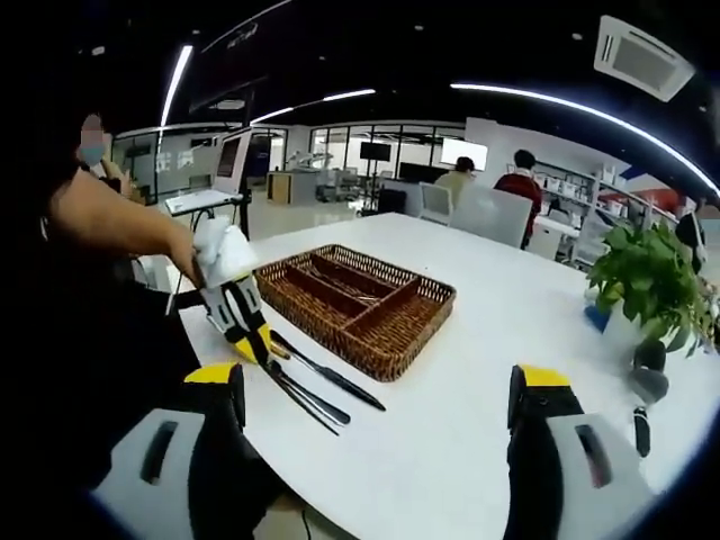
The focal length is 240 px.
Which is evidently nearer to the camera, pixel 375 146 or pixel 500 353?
pixel 500 353

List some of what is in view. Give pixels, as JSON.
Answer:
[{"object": "potted plant", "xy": [653, 282]}]

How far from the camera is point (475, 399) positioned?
0.275m

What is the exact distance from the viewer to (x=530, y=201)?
1.002 meters

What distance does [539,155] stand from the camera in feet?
10.605

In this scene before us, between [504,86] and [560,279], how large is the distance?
3.078m

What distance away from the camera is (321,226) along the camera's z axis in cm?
97.0

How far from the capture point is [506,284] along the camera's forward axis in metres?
0.634

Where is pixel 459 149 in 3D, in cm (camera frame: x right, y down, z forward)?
(104.1, -138.4, 249.8)

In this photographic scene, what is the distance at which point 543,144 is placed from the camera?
10.165 ft

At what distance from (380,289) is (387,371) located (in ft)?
0.668

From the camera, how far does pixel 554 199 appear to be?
3291mm

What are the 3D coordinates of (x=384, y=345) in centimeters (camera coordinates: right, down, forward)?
(1.8, 13.2, 36.7)

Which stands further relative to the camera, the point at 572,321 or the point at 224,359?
the point at 572,321

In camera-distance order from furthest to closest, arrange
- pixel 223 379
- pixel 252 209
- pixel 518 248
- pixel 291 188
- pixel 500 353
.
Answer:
pixel 291 188 > pixel 252 209 > pixel 518 248 > pixel 500 353 > pixel 223 379

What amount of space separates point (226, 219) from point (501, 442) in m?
0.429

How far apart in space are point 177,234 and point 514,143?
488.8 centimetres

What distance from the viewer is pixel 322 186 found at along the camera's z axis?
16.749ft
